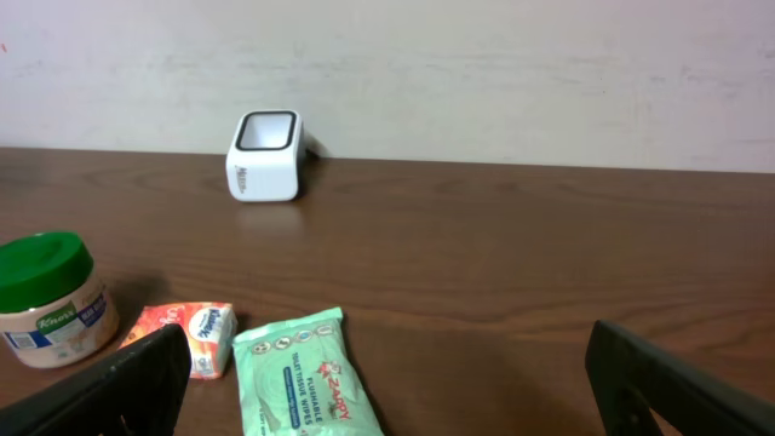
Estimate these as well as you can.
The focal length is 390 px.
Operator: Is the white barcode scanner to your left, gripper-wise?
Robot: yes
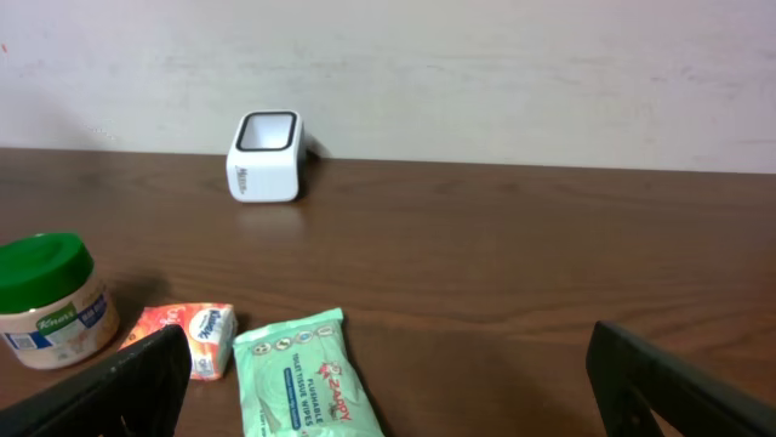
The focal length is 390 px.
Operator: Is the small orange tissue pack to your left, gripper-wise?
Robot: yes
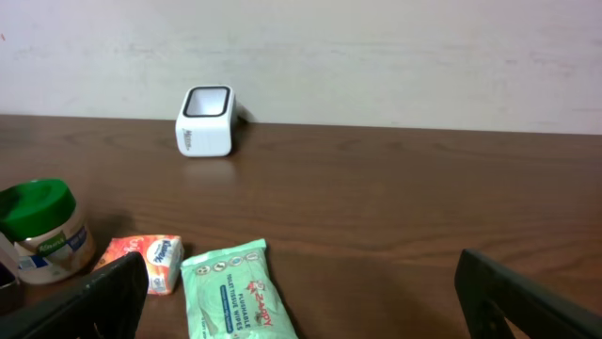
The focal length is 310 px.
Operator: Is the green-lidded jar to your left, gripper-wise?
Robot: yes
